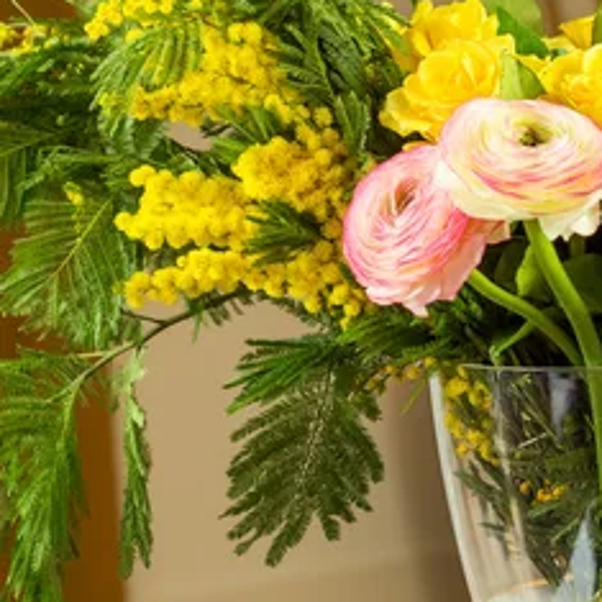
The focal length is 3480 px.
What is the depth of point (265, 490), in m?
1.687
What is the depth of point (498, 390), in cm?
155.3
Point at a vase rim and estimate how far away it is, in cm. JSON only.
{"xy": [590, 370], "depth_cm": 152.1}
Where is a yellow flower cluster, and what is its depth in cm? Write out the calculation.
Pixel: (247, 188)
Edges: (231, 26), (252, 290)
Size in the image = √((252 - 231)² + (290 - 26)²) = 265 px
Actual size ≈ 12.0 cm
Depth = focal length × actual size / size in the image = 3480 × 12.0 / 265 = 157.6 cm
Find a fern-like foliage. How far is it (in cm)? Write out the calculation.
Pixel: (301, 441)
Edges: (277, 562), (318, 334)
Size in the image = √((318 - 277)² + (562 - 334)²) = 232 px
Actual size ≈ 11.2 cm
Depth = focal length × actual size / size in the image = 3480 × 11.2 / 232 = 168.0 cm
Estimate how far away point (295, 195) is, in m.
1.557
